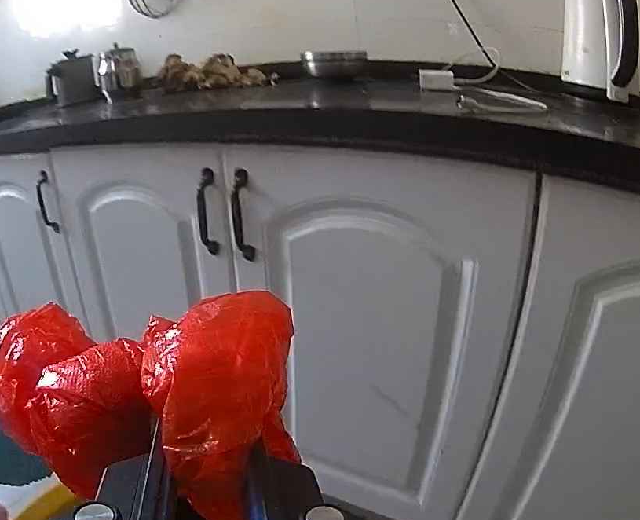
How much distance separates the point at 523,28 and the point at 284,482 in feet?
3.387

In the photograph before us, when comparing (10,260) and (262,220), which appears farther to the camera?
(10,260)

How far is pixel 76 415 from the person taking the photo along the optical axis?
0.352 feet

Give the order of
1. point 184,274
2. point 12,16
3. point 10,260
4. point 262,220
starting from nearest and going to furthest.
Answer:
point 262,220 → point 184,274 → point 10,260 → point 12,16

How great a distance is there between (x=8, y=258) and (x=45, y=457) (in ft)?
3.676

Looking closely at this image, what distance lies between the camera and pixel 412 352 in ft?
1.995

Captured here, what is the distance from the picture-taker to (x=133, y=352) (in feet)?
0.393

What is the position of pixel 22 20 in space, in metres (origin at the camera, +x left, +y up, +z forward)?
(1.054, 0.955, 1.409)

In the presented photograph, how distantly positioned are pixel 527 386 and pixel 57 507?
0.528 m

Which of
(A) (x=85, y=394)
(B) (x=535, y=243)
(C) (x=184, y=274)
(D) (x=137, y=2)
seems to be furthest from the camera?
(D) (x=137, y=2)

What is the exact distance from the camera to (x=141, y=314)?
82.9 centimetres

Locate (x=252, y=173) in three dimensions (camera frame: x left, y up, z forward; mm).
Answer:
(84, 112, 608)

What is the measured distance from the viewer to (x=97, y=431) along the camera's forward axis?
108 mm

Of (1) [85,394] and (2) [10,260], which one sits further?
(2) [10,260]

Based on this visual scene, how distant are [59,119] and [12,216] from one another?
29.0cm

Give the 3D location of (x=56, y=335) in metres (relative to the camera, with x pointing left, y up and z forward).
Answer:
(0.087, -0.024, 0.141)

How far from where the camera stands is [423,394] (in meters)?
0.624

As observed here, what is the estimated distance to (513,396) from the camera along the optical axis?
56.1 cm

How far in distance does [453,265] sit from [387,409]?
0.242 meters

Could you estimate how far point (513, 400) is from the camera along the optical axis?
56.2 cm

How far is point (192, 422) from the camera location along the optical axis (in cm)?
9.1

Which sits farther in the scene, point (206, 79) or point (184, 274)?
point (206, 79)

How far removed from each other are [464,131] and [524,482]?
478mm
